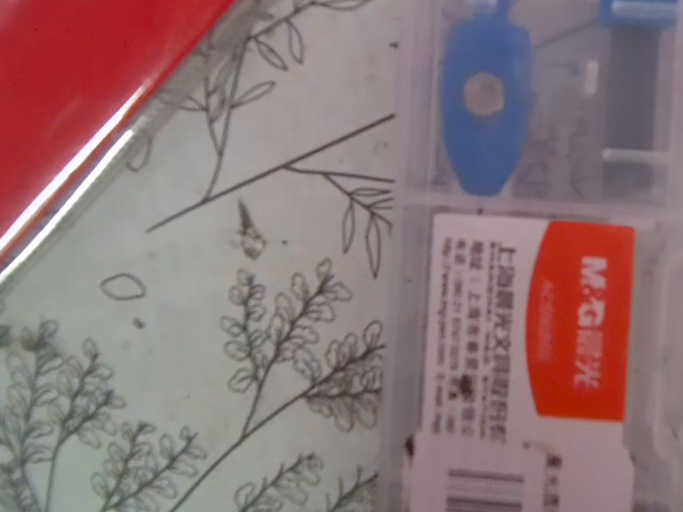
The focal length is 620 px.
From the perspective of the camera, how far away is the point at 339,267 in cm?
10.3

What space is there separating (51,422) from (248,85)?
61 mm

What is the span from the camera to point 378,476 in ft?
0.340

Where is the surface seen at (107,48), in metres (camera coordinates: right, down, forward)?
(-0.033, -0.030, 0.103)

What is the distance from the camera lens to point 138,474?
116 millimetres

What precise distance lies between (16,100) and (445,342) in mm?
76

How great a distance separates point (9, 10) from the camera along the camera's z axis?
0.349 feet

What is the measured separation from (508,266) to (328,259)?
41mm

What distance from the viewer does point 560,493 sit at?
0.218 ft

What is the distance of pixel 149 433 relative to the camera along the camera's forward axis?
115 millimetres

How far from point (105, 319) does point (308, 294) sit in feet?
0.109

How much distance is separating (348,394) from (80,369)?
44 millimetres

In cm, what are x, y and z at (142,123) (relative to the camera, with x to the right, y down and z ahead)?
(-3.0, -2.0, 11.0)

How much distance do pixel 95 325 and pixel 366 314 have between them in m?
0.044

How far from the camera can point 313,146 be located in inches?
4.03

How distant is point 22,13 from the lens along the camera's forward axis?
0.347 ft

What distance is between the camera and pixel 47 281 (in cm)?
11.8

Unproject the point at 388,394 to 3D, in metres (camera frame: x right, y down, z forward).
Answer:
(0.008, 0.020, 0.102)
